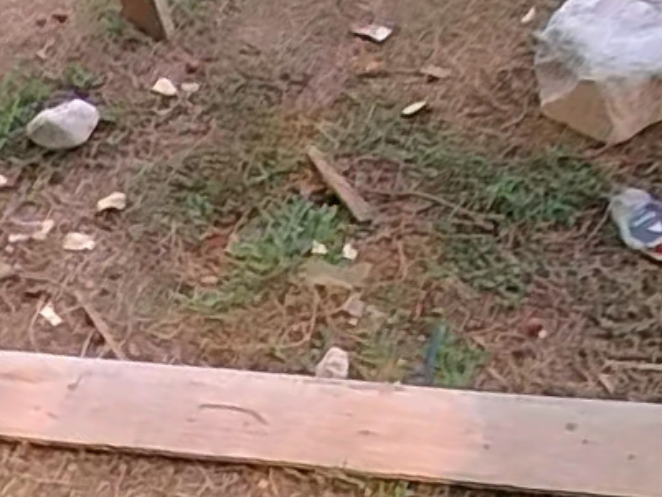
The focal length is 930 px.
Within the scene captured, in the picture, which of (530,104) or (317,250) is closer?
(317,250)

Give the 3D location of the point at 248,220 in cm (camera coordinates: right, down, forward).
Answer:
(-9.2, -3.1, 103.2)

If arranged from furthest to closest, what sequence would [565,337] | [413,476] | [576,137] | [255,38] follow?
[255,38], [576,137], [565,337], [413,476]

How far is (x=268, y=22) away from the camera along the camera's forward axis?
52.05 inches

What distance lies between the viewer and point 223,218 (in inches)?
40.97

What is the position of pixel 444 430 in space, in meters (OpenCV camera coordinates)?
(0.097, 0.155, 0.791)

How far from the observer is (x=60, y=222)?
3.468ft

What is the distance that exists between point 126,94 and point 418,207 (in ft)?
1.49

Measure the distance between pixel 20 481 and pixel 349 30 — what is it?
0.75 meters

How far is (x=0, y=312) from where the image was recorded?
3.143 feet

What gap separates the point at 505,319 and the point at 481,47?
478 millimetres

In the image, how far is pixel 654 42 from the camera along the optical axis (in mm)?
1091

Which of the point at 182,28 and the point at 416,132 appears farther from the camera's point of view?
the point at 182,28

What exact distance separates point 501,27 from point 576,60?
0.674 ft

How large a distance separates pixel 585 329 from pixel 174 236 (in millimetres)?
450

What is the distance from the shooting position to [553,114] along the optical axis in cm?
108.8

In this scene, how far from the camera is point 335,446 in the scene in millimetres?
785

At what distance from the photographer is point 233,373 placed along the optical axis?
84.7 cm

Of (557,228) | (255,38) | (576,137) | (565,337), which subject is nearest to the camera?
(565,337)

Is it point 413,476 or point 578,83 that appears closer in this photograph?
point 413,476

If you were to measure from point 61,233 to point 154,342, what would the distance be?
0.21 metres

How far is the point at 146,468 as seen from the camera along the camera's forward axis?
2.628ft

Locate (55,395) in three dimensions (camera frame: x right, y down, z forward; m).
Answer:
(-0.251, 0.134, 0.843)
